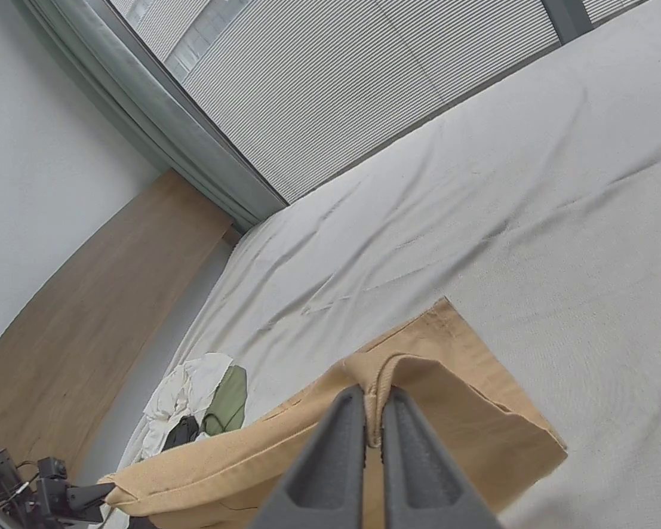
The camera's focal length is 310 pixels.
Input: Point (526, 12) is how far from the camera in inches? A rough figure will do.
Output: 28 in
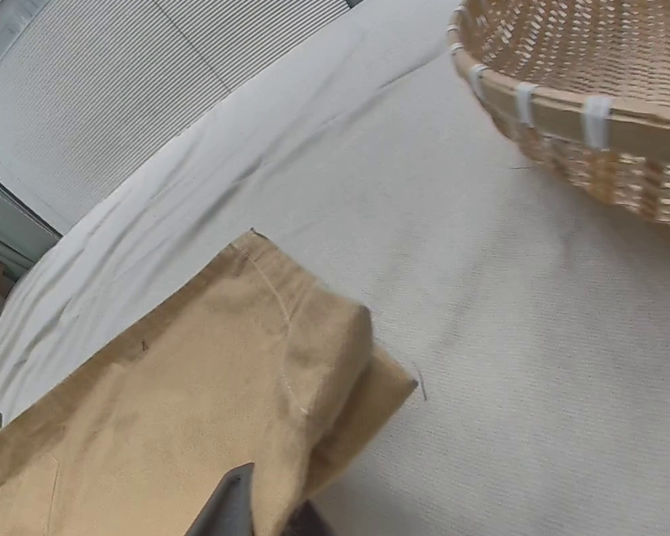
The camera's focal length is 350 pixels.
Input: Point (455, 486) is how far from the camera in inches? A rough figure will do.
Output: 5 in
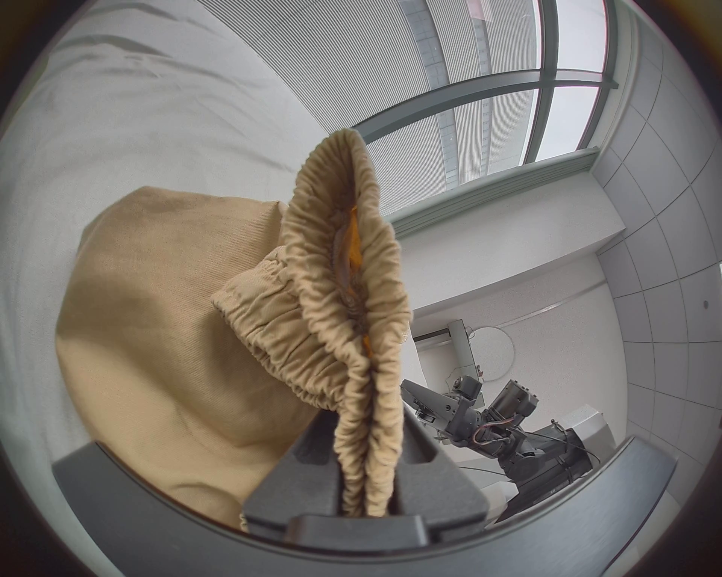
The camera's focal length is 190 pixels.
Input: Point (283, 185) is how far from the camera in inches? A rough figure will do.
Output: 14 in
